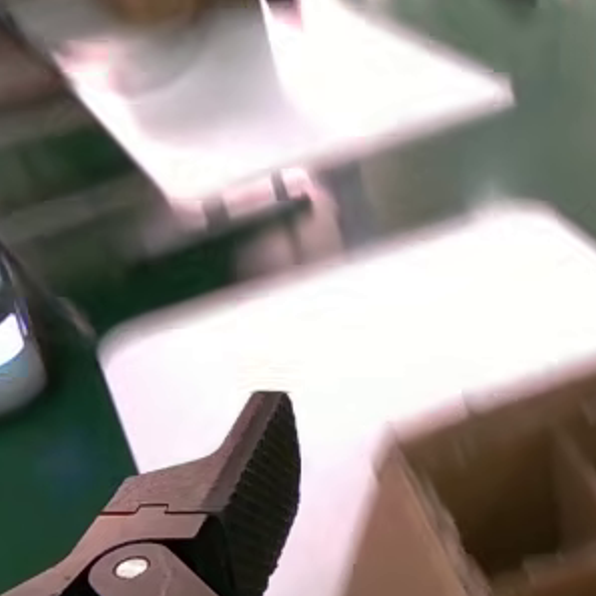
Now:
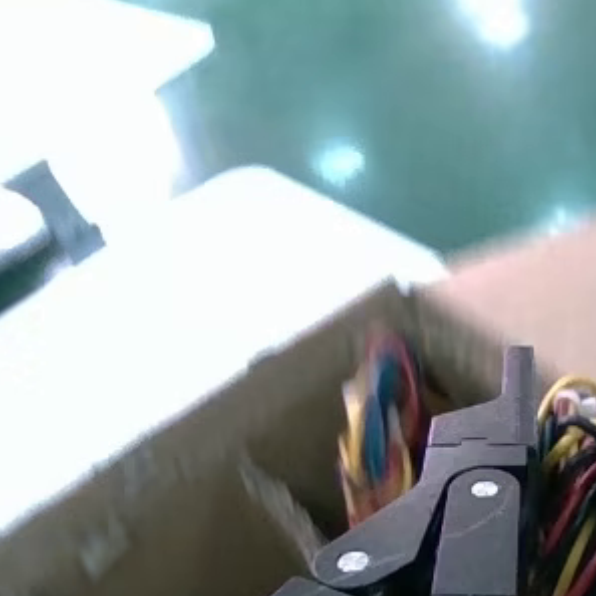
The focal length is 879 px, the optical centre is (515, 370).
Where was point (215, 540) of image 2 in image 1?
out of view
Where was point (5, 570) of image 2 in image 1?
[552, 401]
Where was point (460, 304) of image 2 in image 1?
out of view
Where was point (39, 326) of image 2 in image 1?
[363, 278]
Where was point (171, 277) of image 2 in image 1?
[469, 269]
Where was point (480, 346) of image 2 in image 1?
out of view
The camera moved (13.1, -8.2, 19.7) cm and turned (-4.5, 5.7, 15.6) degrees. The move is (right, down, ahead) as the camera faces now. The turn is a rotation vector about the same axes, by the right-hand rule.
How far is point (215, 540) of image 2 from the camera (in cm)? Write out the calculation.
Same point in image 1: out of view, so can't triangulate
Depth by eye ≈ 31.4 cm
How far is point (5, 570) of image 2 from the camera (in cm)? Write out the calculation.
Same point in image 1: (552, 401)
Lens distortion: small
Corrected for the turn = (552, 401) rotated by (4.5, -5.7, -15.6) degrees = (463, 333)
Parallax in x = 463 - 5 = 458 px
Pixels from centre = 463 - 515 = -52 px
Depth = (focal length · move right - pixels from centre · move ahead) / parallax = (879 · 13.1 - (-52) · 19.7) / 458 = (11514.9 - (-1024.4)) / 458 = 12539.3 / 458 = 27.4 cm
